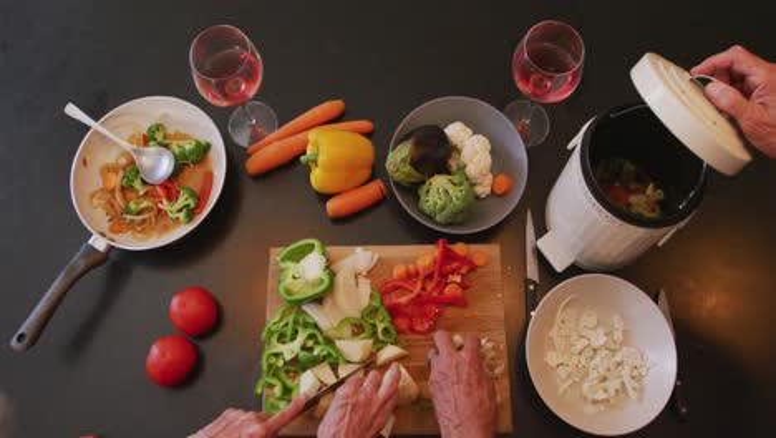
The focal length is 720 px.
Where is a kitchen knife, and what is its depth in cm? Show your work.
Location: (679, 377)
Endpoints: (662, 289), (682, 418)
Size in pixels = sqrt((682 - 662)^2 + (418 - 289)^2) = 131 px
Real size: about 16.5 cm
Depth = focal length * real size / size in pixels = 720 * 16.5 / 131 = 90.7 cm
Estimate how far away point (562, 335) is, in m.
0.925
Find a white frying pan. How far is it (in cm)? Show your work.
Location: (90, 183)
Endpoints: (14, 349), (186, 103)
Size in pixels = sqrt((186 - 14)^2 + (349 - 103)^2) = 300 px
Real size: about 42.7 cm
Depth = focal length * real size / size in pixels = 720 * 42.7 / 300 = 102.5 cm
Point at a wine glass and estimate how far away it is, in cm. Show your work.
Location: (544, 75)
Endpoints: (523, 140), (561, 22)
Size in pixels = sqrt((561 - 523)^2 + (140 - 22)^2) = 124 px
Real size: about 16.8 cm
Depth = focal length * real size / size in pixels = 720 * 16.8 / 124 = 97.5 cm
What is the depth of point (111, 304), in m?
0.994
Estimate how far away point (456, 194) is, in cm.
93.7
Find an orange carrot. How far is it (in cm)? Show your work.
Location: (295, 146)
Endpoints: (246, 166), (370, 121)
Size in pixels = sqrt((370 - 246)^2 + (166 - 121)^2) = 132 px
Real size: about 18.9 cm
Depth = focal length * real size / size in pixels = 720 * 18.9 / 132 = 103.1 cm
